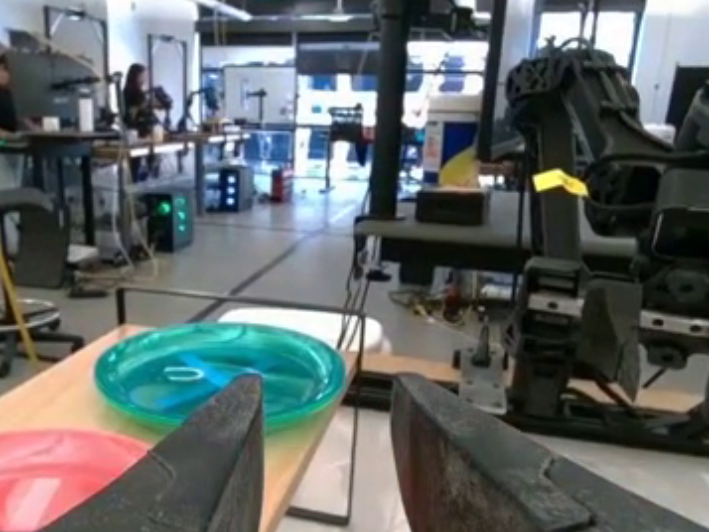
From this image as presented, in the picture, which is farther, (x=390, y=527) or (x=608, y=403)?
(x=608, y=403)

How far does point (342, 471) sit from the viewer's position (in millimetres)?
584

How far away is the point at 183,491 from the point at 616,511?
0.04 m

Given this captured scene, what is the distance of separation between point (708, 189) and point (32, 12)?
6138mm

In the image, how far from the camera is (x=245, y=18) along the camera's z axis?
17.753 feet

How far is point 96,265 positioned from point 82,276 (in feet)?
1.01

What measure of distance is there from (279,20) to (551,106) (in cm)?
516.9

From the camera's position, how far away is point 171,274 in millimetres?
3998

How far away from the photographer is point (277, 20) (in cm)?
542.1

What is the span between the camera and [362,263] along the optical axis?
1126 mm

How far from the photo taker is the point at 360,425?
2.217 feet

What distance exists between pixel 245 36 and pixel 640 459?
17.935ft

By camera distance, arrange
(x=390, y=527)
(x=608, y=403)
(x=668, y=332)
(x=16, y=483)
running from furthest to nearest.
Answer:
(x=608, y=403), (x=390, y=527), (x=668, y=332), (x=16, y=483)

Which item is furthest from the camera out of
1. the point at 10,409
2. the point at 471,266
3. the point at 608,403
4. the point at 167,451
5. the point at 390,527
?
the point at 471,266

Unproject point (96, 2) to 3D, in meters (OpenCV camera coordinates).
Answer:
(-2.196, -2.236, 5.329)

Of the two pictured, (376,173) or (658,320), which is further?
(376,173)

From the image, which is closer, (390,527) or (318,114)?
(390,527)

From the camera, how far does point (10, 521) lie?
0.811 ft

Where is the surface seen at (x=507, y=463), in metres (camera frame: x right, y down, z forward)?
(0.017, 0.022, 0.073)

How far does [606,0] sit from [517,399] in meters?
5.63

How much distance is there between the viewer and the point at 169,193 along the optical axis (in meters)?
4.80

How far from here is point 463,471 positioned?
0.08 metres

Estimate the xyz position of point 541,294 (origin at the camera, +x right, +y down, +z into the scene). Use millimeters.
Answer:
(124, 20, 452)
